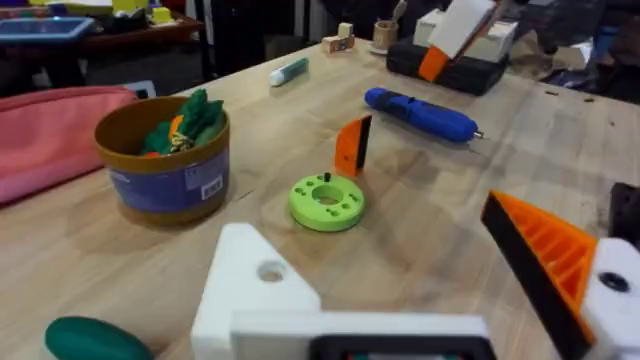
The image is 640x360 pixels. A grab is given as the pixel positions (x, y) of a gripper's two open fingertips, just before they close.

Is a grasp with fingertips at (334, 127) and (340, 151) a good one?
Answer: No

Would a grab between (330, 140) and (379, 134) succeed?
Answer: Yes

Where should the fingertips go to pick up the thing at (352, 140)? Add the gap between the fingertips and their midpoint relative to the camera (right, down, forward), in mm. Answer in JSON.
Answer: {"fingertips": [[330, 133], [374, 144]], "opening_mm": 61, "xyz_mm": [46, -60, 482]}

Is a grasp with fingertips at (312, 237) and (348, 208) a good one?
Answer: No

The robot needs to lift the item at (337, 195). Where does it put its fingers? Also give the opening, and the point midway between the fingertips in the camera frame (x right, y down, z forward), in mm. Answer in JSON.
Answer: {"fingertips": [[322, 246], [329, 201]], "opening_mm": 76, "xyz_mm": [10, 44, 415]}

